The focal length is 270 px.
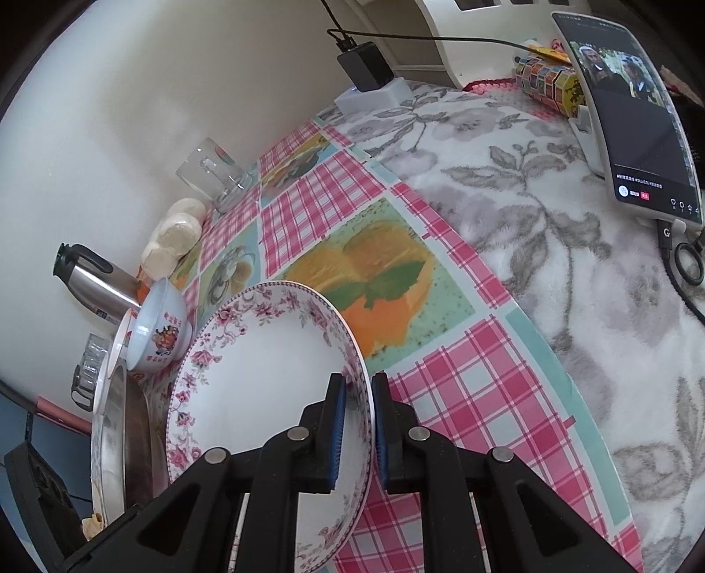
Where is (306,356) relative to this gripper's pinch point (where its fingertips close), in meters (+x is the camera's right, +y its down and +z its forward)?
(-0.030, -0.011, 0.021)

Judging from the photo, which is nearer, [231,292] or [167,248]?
[231,292]

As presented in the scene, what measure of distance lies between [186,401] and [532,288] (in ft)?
0.805

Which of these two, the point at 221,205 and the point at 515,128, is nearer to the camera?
the point at 515,128

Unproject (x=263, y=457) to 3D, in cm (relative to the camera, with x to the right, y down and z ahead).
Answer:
(-2.7, 4.1, 6.5)

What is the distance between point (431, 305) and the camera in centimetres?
13.3

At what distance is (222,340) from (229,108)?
48.6 cm

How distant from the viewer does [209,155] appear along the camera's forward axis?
314 millimetres

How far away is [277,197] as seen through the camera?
292 millimetres

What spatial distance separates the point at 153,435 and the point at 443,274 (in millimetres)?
280

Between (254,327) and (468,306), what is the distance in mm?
141

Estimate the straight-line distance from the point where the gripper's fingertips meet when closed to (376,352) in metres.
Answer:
0.019

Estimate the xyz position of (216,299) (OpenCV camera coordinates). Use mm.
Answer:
(-152, -12, 263)

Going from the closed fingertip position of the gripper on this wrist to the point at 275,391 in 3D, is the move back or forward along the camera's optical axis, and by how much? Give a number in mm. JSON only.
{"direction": "forward", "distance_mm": 25}

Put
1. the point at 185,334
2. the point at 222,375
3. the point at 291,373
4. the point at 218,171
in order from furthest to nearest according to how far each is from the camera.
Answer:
the point at 218,171
the point at 185,334
the point at 222,375
the point at 291,373

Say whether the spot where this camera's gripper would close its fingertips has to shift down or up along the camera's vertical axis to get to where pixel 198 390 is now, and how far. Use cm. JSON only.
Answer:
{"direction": "down", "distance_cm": 2.7}

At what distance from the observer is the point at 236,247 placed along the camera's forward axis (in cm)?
28.8

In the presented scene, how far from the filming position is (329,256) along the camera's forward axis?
189mm

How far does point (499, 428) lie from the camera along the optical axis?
0.299 ft

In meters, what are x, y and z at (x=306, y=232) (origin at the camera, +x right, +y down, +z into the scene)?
(-0.043, -0.067, 0.221)

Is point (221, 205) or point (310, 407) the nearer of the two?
point (310, 407)

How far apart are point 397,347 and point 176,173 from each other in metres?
0.431

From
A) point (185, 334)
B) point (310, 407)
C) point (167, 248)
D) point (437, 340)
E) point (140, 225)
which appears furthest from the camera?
point (140, 225)

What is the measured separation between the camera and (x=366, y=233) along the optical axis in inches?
7.12

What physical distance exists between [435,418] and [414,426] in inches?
1.17

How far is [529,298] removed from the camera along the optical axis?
10.7 cm

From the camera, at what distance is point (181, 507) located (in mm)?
46
